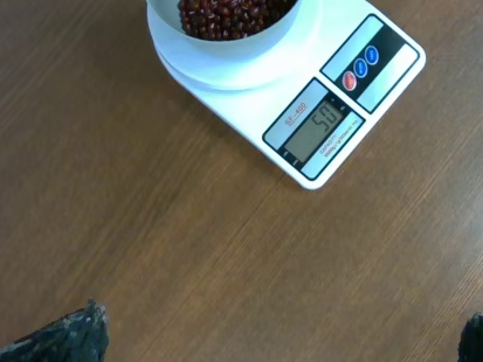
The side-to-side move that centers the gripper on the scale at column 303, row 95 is 1.1 cm right.
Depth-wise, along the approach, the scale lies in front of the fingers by 24.5 cm.
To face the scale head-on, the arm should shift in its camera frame up.
